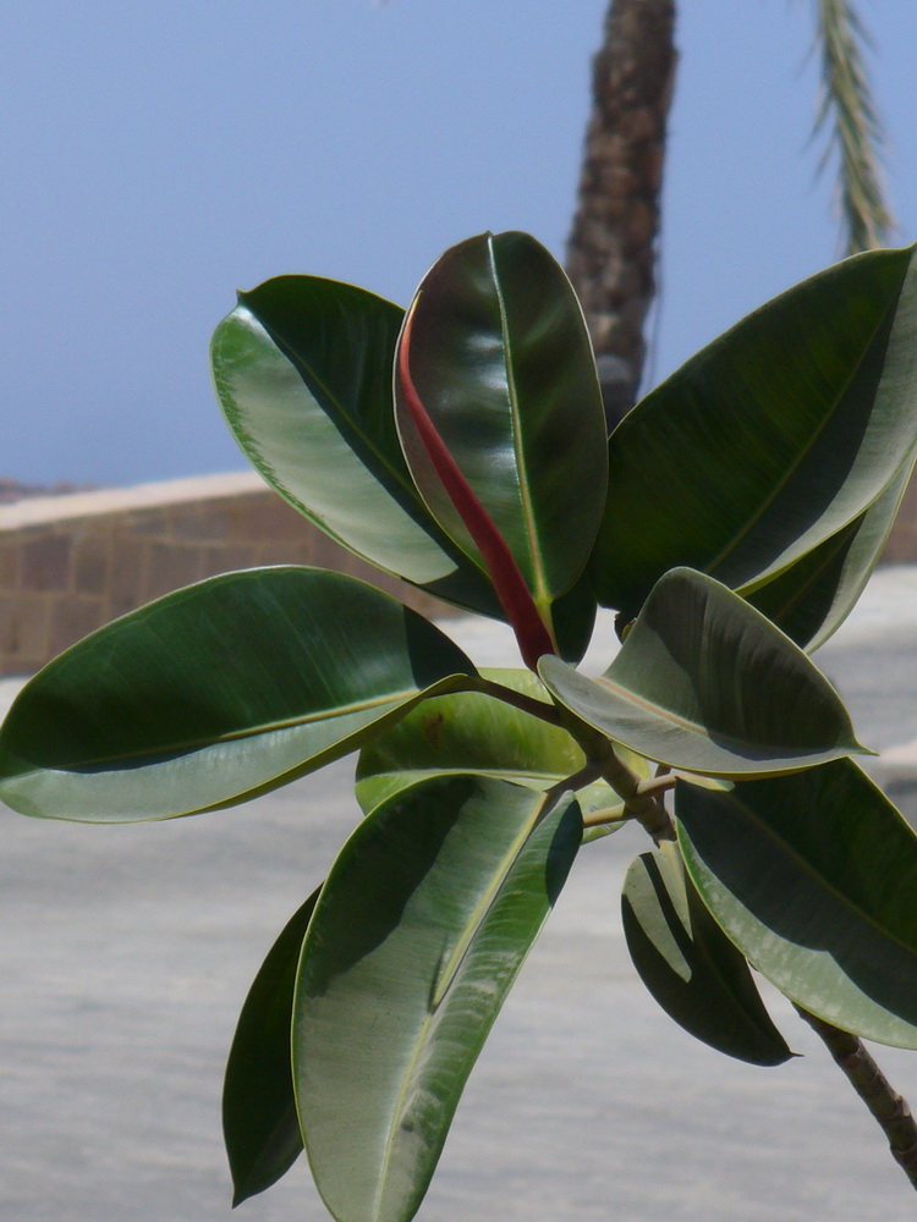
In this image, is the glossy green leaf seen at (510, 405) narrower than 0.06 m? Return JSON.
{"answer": false}
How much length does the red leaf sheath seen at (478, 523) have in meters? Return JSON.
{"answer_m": 0.144}
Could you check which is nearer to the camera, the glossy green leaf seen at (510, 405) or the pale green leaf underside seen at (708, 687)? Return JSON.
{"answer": "pale green leaf underside"}
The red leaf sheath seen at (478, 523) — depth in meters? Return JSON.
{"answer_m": 0.815}
